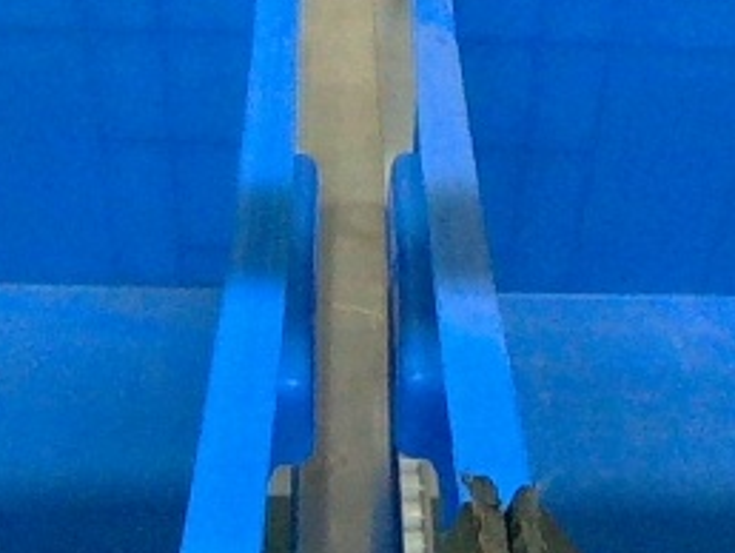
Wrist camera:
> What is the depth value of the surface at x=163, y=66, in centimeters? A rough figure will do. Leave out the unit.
44
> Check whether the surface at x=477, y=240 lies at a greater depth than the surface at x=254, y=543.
yes
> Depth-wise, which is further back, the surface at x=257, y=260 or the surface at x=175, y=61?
surface at x=175, y=61
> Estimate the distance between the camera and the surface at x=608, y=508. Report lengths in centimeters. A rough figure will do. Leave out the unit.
44
